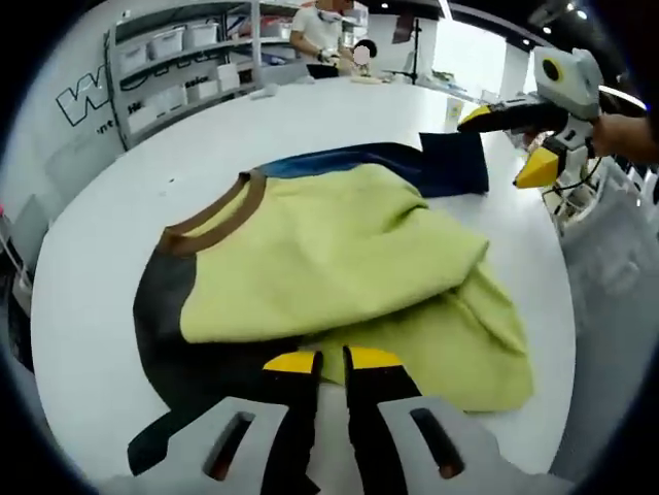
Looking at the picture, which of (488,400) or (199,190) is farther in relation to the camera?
(199,190)

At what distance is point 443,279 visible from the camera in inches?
4.49

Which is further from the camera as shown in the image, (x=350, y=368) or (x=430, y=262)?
(x=430, y=262)

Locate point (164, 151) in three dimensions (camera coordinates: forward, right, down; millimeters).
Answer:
(389, -428, -243)

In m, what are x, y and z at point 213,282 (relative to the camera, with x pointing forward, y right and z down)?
(0.153, -0.095, 0.027)

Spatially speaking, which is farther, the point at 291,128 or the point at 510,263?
the point at 291,128

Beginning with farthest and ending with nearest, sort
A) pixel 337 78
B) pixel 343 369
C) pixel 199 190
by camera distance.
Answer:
pixel 337 78, pixel 199 190, pixel 343 369

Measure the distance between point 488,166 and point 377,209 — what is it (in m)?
0.33

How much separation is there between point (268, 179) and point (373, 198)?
0.418 feet

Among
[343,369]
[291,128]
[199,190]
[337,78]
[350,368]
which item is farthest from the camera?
[337,78]

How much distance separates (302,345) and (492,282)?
0.460 feet

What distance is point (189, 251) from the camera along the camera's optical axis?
17.2cm

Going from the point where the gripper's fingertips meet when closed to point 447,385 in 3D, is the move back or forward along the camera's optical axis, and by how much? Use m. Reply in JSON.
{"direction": "back", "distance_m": 0.021}

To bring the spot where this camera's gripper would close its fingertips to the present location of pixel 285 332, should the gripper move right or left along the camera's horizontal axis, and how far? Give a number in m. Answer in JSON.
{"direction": "left", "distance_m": 0.023}

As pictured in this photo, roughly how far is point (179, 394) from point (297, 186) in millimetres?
229

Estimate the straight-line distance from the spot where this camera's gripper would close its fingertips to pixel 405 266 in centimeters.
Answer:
6.0

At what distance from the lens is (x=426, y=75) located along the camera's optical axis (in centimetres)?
238.0

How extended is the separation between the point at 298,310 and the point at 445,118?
29.71 inches

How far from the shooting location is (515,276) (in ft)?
0.54

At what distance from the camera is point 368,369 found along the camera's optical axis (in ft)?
0.27

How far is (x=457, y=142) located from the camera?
0.21m

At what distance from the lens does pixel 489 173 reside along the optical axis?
1.014 ft

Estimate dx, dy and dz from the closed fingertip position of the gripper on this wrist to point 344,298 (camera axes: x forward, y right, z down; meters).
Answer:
(-0.011, 0.008, -0.023)

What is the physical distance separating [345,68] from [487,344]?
80.57 inches

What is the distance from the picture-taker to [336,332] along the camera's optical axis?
5.06 inches

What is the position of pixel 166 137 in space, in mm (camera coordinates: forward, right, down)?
(483, -539, -353)

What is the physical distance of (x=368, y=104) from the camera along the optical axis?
58.1cm
